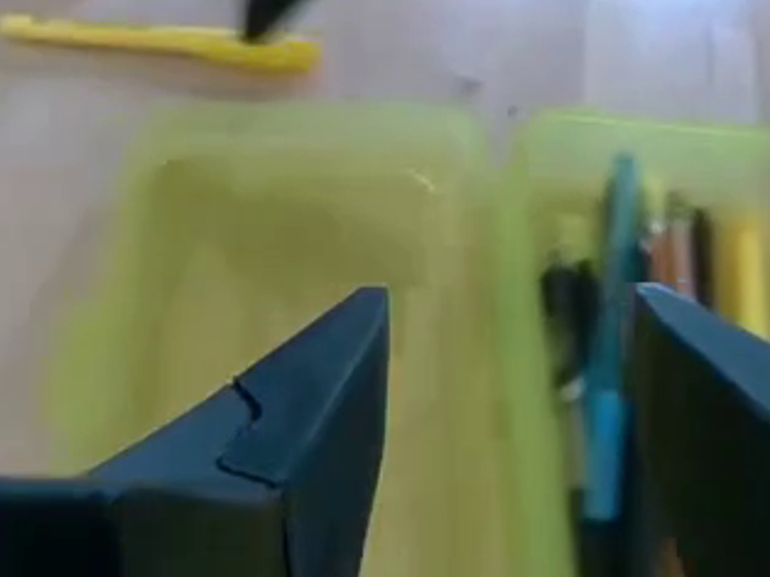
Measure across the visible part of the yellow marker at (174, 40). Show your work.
Physical size ≈ 13.8 cm
Edge pixels: (0, 19), (317, 58)
Size in the image = √((317 - 0)² + (58 - 19)²) = 319 px
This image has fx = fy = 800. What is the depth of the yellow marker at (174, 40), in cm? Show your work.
Distance from the camera = focal length · physical size / size in the image = 800 · 13.8 / 319 = 34.6 cm
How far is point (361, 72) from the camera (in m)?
0.37
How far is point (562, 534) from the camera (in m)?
0.26
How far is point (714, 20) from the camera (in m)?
0.44
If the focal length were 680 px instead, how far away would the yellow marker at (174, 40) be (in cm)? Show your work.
Distance from the camera = focal length · physical size / size in the image = 680 · 13.8 / 319 = 29.4 cm
